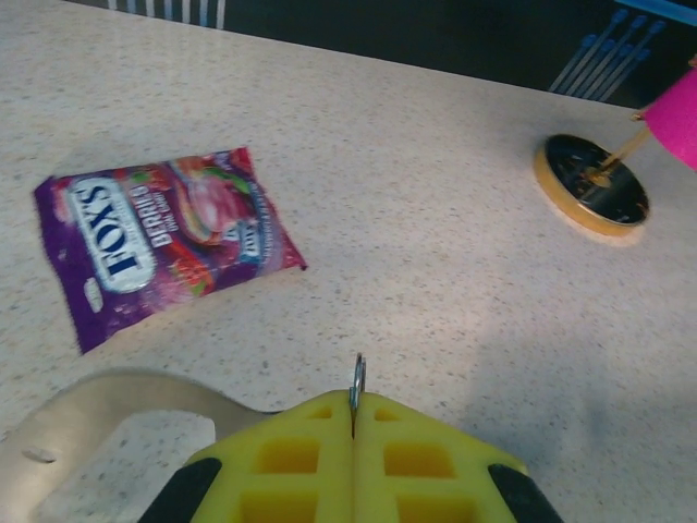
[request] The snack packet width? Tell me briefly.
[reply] About 6 inches.
